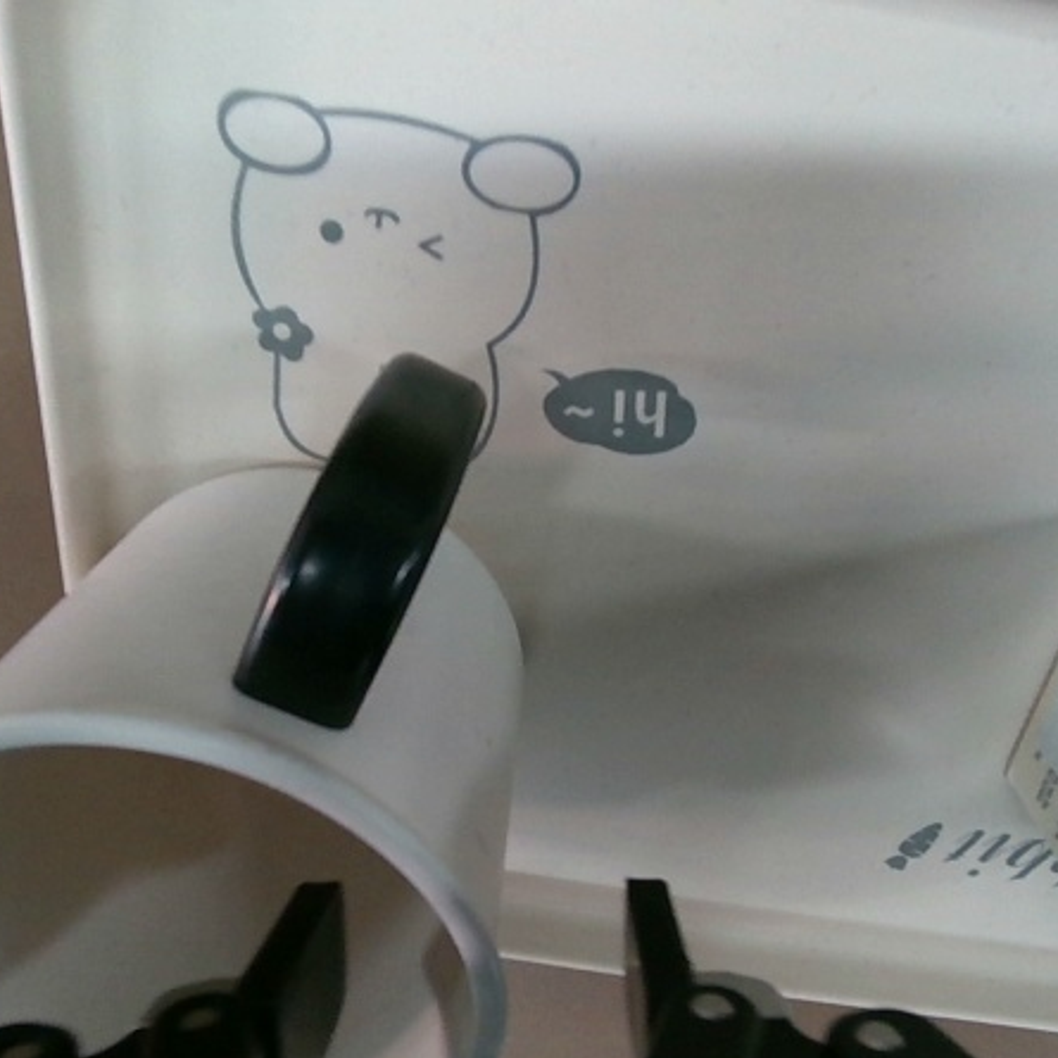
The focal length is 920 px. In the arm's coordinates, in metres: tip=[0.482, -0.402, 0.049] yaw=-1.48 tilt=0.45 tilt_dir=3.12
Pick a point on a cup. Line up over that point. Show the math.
Cup: at (89, 845)
Spot straight below the gripper: (484, 929)
Offset right in the image: about -0.075 m
Offset up in the image: about 0.009 m
Image right, in the arm's axes = (cos(yaw), sin(yaw)) = (cos(-1.48), sin(-1.48)) = (0.091, -0.996)
Image up, in the arm's axes = (-sin(yaw), cos(yaw)) = (0.996, 0.091)
Move = offset right * image right + offset up * image up = -0.075 * (0.091, -0.996) + 0.009 * (0.996, 0.091) = (0.002, 0.076) m
Target = tip + move = (0.482, -0.402) + (0.002, 0.076) = (0.484, -0.326) m
Distance to move = sqrt(0.002^2 + 0.076^2) = 0.076 m
Lined up already (within 0.02 m)? 0.076 >= 0.02, so no
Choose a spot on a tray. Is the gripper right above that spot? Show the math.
Tray: at (838, 303)
Spot straight below the gripper: (484, 929)
Offset right in the image: about 0.061 m
Offset up in the image: about 0.096 m
Image right, in the arm's axes = (cos(yaw), sin(yaw)) = (cos(-1.48), sin(-1.48)) = (0.091, -0.996)
Image up, in the arm's axes = (-sin(yaw), cos(yaw)) = (0.996, 0.091)
Move = offset right * image right + offset up * image up = 0.061 * (0.091, -0.996) + 0.096 * (0.996, 0.091) = (0.101, -0.052) m
Target = tip + move = (0.482, -0.402) + (0.101, -0.052) = (0.583, -0.454) m
Distance to move = sqrt(0.101^2 + (-0.052)^2) = 0.114 m
Lined up (within 0.02 m)? 0.114 >= 0.02, so no
